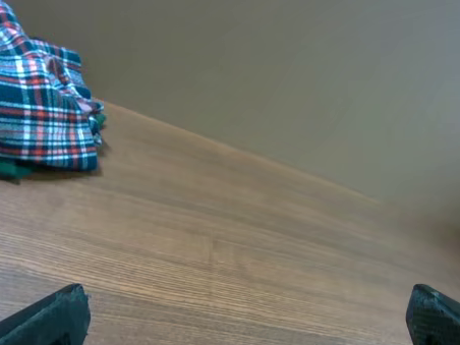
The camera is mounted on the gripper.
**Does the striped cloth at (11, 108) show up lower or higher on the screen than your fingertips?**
Higher.

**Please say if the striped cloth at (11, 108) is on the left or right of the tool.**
Left.

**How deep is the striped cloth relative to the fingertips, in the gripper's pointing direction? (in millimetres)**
241 mm.

